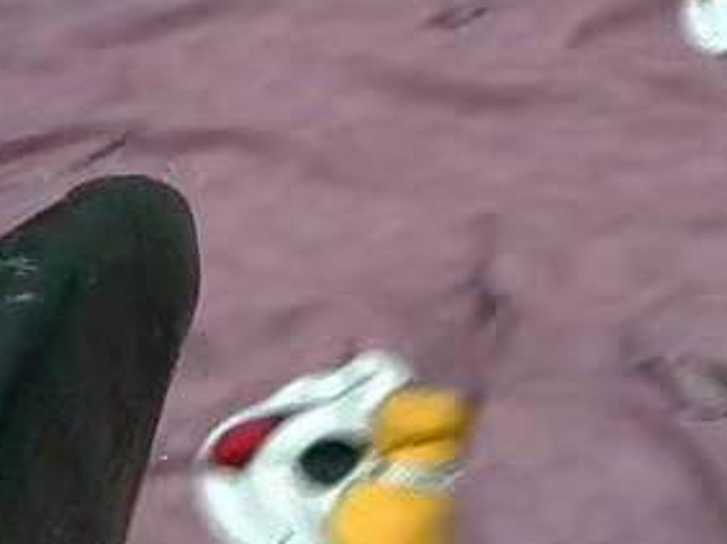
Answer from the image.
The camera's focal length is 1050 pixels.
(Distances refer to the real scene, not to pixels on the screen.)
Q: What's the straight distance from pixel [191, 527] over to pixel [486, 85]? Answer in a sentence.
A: The direct distance between pixel [191, 527] and pixel [486, 85] works out to 23.7 cm.
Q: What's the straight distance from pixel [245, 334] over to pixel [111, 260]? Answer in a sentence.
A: The direct distance between pixel [245, 334] and pixel [111, 260] works out to 26.7 cm.
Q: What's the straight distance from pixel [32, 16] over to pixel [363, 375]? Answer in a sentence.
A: The direct distance between pixel [32, 16] and pixel [363, 375] works out to 25.7 cm.
